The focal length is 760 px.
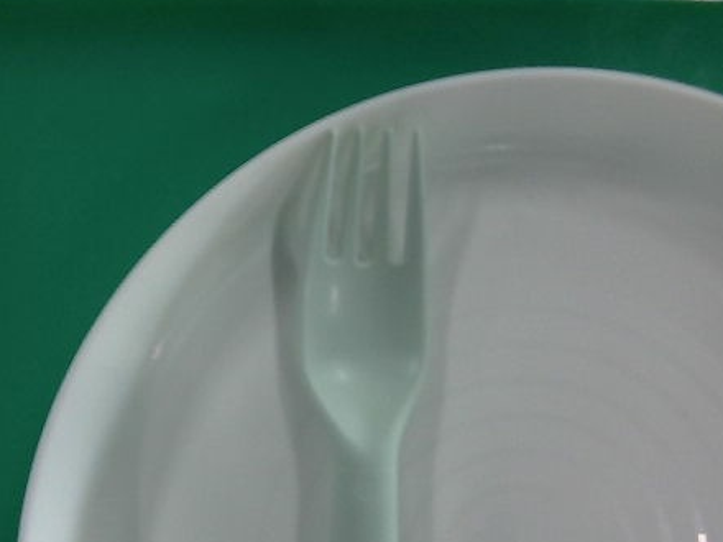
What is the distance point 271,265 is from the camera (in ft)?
0.472

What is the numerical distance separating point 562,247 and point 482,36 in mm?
45

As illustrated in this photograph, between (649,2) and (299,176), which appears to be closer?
(299,176)

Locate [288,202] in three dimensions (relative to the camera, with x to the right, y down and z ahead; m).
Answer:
(-0.013, -0.012, 0.140)

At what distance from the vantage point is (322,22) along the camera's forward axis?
0.154m

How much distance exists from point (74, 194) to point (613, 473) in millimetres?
119

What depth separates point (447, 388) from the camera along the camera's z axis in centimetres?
14.9

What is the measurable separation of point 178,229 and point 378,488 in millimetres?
61

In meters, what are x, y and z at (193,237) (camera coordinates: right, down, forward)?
(-0.030, -0.006, 0.134)

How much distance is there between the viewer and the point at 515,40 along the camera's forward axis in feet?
0.516

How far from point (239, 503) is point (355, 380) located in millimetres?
33

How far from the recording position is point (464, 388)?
0.488 feet

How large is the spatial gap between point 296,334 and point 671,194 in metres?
0.075

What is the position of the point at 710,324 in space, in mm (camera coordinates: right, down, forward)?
(67, 10, 152)

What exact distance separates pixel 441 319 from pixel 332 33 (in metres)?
0.061

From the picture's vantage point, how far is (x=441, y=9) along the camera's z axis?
0.156 m

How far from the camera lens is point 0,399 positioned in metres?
0.148

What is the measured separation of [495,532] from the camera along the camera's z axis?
148 millimetres

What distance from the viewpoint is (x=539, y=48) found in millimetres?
158
